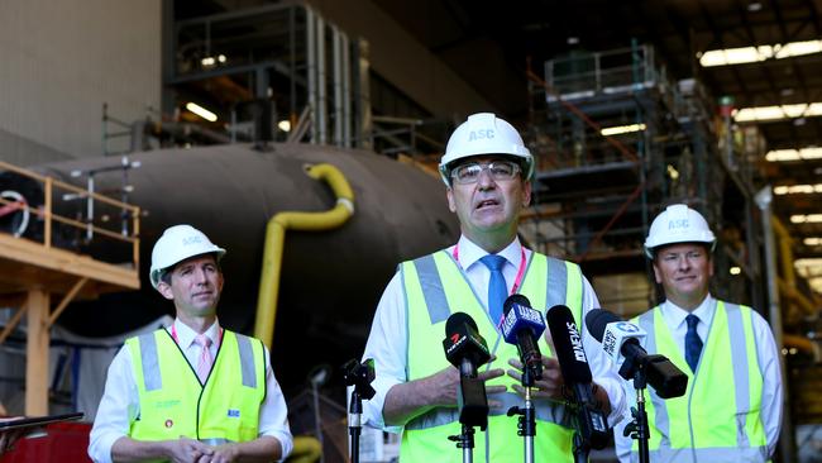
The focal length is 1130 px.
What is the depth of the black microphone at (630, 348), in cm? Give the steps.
Edges: (590, 310), (678, 397)
Real span parallel to the image plane ~ 41.2 cm
Apparent span = sqrt((678 - 590)**2 + (397 - 310)**2) = 124 px
Distance = focal length * real span / apparent span = 1130 * 41.2 / 124 = 375.5 cm
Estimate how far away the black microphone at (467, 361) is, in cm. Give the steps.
Edges: (458, 312), (484, 429)
Real span parallel to the image plane ~ 36.5 cm
Apparent span = sqrt((484 - 458)**2 + (429 - 312)**2) = 120 px
Distance = focal length * real span / apparent span = 1130 * 36.5 / 120 = 343.7 cm
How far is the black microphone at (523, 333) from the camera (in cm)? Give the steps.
Edges: (514, 294), (532, 383)
Real span parallel to the image plane ~ 28.2 cm
Apparent span = sqrt((532 - 514)**2 + (383 - 294)**2) = 91 px
Distance = focal length * real span / apparent span = 1130 * 28.2 / 91 = 350.2 cm
